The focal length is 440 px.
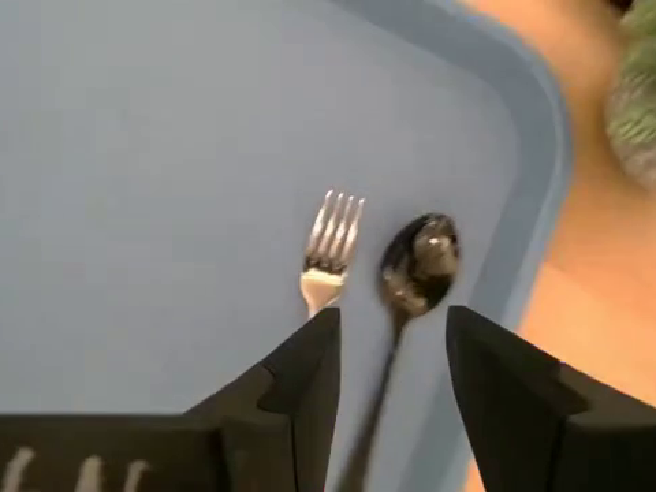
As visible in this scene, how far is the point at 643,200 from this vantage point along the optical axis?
0.802 feet

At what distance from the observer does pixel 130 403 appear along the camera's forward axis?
0.20m

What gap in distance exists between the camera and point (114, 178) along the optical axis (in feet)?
0.67

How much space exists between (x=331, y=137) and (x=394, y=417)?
0.14m

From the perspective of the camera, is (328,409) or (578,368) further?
(578,368)

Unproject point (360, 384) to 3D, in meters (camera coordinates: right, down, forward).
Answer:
(0.016, 0.068, 0.216)

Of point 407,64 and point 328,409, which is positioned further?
point 407,64

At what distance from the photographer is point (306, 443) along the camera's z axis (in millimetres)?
66

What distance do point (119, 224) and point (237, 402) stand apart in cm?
16.7

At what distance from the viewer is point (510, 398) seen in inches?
2.78

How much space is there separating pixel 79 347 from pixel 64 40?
13.8 cm

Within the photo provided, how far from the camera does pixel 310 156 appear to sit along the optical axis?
0.714ft

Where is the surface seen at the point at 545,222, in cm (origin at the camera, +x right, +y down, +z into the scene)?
(10.9, -1.2, 21.4)

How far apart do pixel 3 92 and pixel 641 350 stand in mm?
347

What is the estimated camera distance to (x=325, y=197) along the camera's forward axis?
21.7 centimetres

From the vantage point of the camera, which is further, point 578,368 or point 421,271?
point 578,368

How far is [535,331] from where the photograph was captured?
0.23 meters

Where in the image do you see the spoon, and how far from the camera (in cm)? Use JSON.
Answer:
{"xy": [414, 267], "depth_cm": 20.3}
